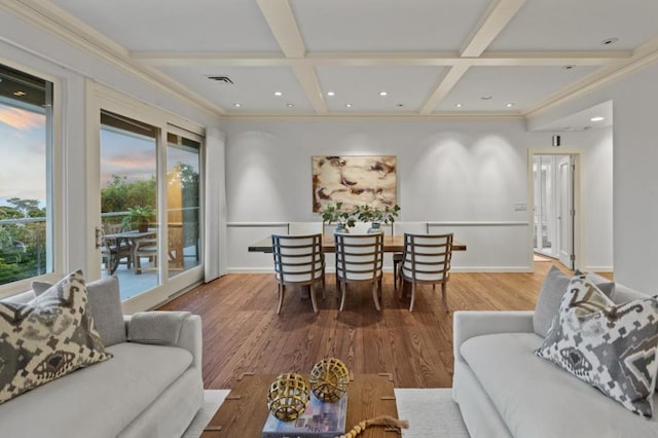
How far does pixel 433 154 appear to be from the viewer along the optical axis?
627cm

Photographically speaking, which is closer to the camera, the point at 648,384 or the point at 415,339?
the point at 648,384

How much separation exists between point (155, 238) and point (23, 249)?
180 centimetres

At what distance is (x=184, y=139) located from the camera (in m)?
5.26

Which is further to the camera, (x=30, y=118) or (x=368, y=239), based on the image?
(x=368, y=239)

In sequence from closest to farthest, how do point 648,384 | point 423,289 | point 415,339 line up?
1. point 648,384
2. point 415,339
3. point 423,289

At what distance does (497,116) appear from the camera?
6188mm

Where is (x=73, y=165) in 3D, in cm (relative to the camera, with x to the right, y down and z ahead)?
(-218, -46, 308)

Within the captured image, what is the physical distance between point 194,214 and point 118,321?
147 inches

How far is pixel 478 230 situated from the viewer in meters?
6.29

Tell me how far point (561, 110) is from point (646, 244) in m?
2.39

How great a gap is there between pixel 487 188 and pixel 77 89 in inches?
231

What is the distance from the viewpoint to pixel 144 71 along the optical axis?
395 cm

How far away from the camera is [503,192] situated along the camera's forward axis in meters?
6.25

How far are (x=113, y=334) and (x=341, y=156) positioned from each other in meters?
4.81

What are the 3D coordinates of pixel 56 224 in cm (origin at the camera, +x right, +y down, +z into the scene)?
(-222, 5, 295)

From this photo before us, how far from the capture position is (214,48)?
3.54 m

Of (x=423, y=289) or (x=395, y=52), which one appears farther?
(x=423, y=289)

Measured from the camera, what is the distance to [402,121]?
20.6ft

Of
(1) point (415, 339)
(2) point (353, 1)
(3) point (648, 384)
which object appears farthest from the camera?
(1) point (415, 339)

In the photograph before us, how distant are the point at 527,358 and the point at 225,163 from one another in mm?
5538

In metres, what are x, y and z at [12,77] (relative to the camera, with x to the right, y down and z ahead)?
(-2.26, -1.01, 2.59)

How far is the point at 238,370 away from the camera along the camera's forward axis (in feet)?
9.13
